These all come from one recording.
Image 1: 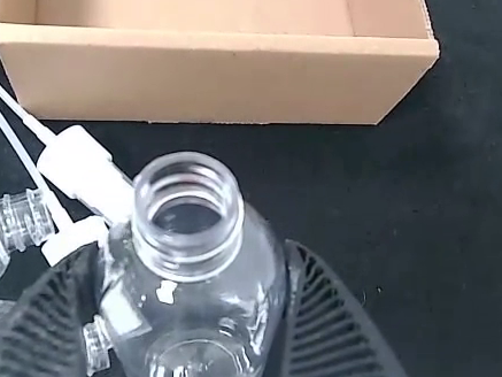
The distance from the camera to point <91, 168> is 174 mm.
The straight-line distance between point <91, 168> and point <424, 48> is 121 mm.
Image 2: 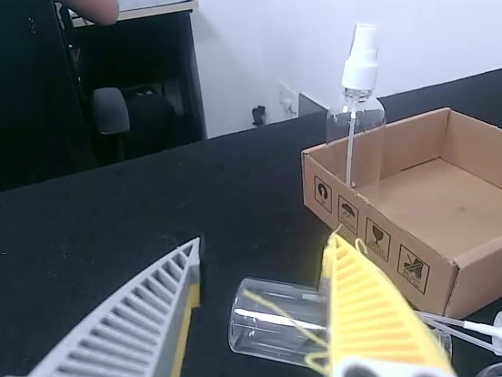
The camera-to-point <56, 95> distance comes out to 648 mm.
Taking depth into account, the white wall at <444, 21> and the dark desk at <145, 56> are 1135 mm apart.
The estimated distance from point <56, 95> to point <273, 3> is 1037 mm.
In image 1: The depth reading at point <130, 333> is 113 mm.
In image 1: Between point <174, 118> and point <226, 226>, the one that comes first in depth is point <226, 226>.
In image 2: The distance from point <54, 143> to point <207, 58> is 1087 mm.
